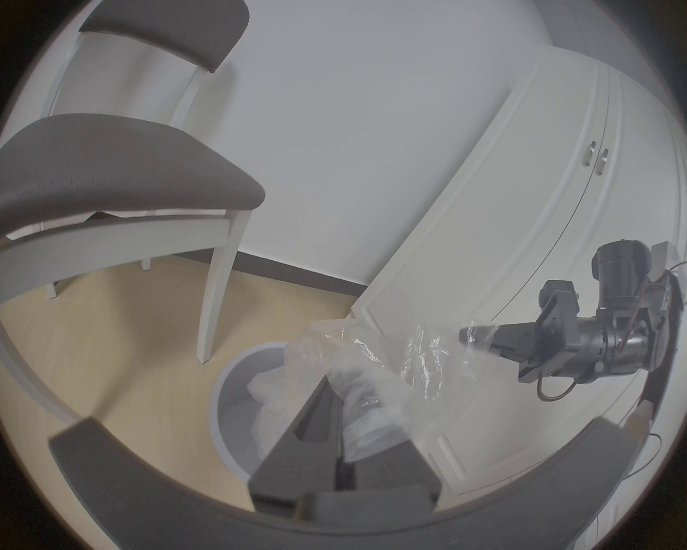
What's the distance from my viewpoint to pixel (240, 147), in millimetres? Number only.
440
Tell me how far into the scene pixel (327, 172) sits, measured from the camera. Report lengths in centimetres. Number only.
60.2
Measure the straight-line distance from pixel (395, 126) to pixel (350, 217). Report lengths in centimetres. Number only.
40.9
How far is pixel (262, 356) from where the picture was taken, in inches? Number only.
10.9
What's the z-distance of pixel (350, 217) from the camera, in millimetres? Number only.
765
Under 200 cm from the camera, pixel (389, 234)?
yes
